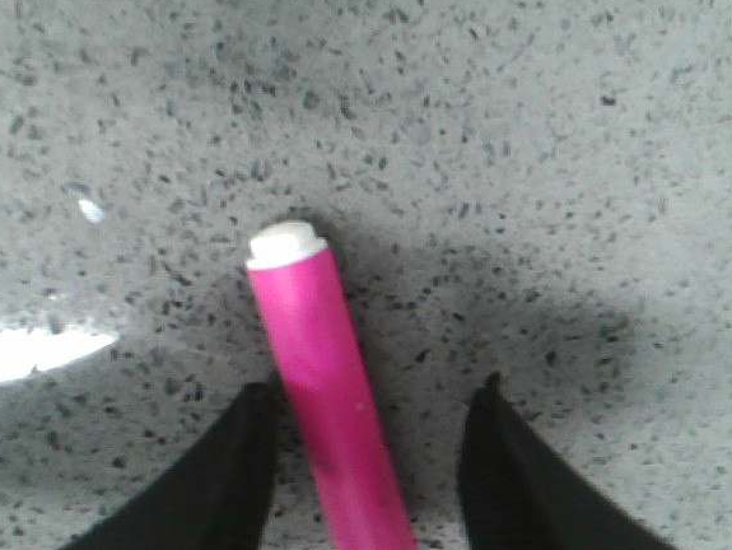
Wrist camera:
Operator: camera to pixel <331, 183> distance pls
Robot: 12.2 cm.
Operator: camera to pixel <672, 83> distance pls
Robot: 13.4 cm.
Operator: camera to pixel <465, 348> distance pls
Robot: 13.3 cm.
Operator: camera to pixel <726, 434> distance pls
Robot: 14.9 cm.
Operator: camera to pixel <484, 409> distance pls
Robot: 10.6 cm.
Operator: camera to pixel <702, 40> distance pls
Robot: 13.4 cm.
